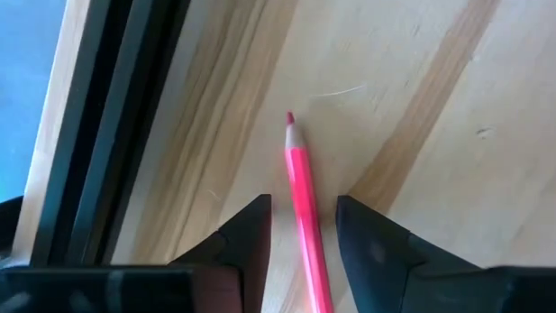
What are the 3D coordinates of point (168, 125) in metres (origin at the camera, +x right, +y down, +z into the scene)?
(-0.037, -0.010, 0.099)

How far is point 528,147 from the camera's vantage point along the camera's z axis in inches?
3.39

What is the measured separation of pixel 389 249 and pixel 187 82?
0.08 m

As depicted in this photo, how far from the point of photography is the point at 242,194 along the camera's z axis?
0.10 m

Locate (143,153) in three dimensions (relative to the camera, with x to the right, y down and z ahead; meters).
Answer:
(-0.045, -0.001, 0.098)

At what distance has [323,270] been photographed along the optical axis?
4.03 inches

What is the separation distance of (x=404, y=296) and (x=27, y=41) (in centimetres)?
13.4

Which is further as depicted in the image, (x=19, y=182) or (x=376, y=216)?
(x=19, y=182)

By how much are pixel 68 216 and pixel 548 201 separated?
0.15 metres

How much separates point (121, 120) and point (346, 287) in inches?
3.70

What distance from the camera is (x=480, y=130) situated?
3.42 inches

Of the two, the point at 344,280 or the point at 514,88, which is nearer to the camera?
the point at 514,88

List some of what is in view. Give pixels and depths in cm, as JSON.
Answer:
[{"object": "pink pencil", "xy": [305, 210], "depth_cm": 9.7}]

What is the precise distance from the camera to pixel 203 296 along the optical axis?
0.04m

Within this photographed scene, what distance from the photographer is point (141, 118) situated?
0.313 feet

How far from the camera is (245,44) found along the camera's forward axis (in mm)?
92

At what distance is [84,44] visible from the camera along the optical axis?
0.271 feet
